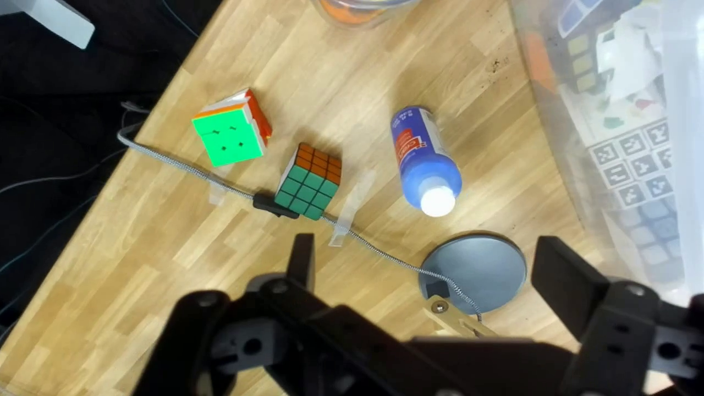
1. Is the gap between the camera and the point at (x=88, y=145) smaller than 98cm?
no
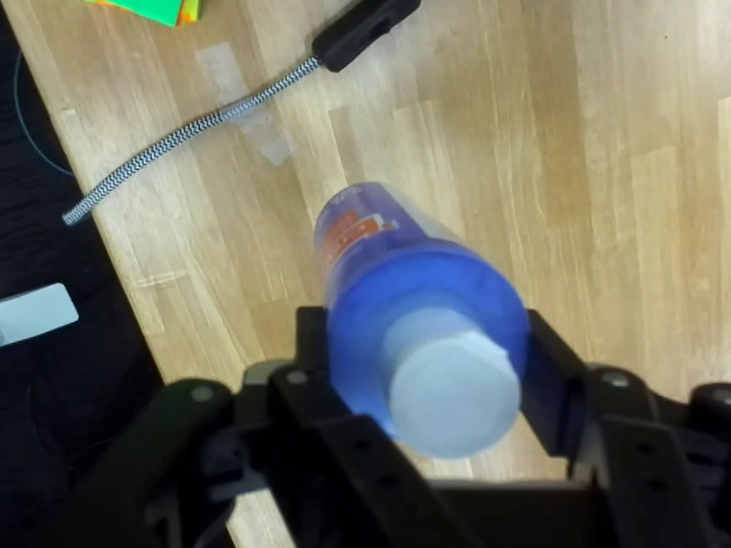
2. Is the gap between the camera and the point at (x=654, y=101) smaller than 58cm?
yes
